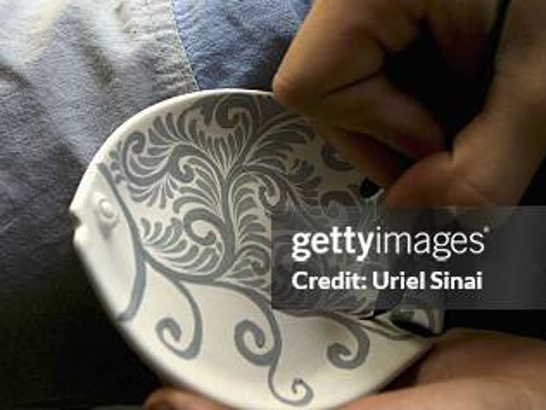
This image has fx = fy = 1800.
Prompt: Grasp planning: width of the ceramic bowl seen at [220, 256], in centimeters? Spell it out.
Response: Eleven centimetres

Prompt: How far into the scene is the ceramic bowl seen at [220, 256], counting from the camera, in centimeters? Spell it out.
Response: Fifty-six centimetres

Prompt: How far away does the paintbrush sit from the point where this was shot, in centimeters? Spell it out.
Response: Fifty-six centimetres

